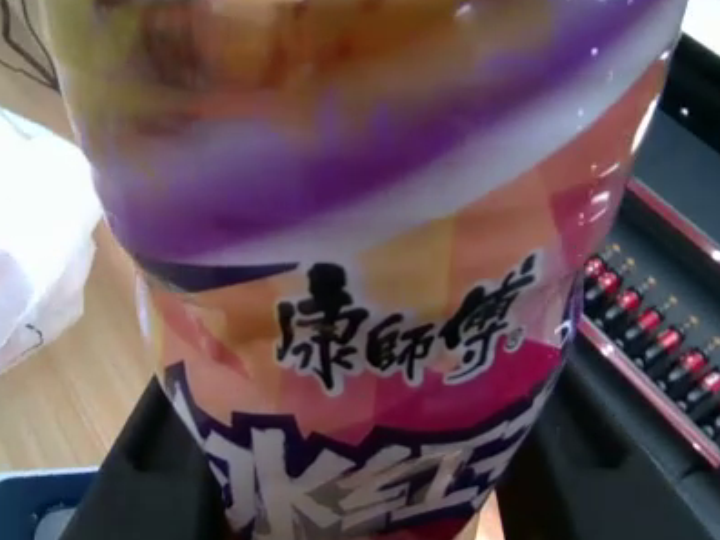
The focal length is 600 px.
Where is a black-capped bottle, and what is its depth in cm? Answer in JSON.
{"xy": [628, 302], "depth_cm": 184.0}
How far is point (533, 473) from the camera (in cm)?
8.5
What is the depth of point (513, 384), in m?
0.070
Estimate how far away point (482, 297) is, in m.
0.060
